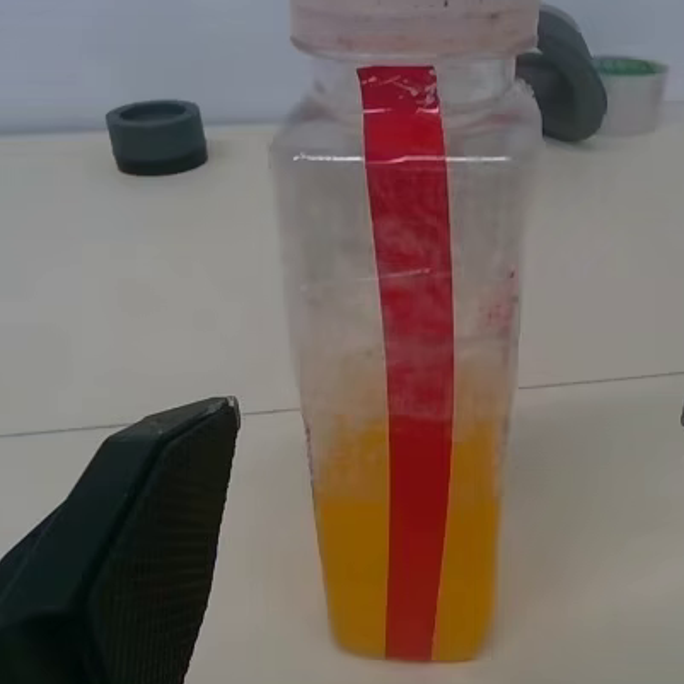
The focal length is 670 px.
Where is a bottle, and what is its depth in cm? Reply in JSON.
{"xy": [403, 159], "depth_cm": 10.3}
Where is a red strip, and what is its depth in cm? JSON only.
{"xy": [403, 125], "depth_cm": 10.4}
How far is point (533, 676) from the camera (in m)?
0.166
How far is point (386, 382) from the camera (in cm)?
12.5
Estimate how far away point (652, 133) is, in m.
0.522
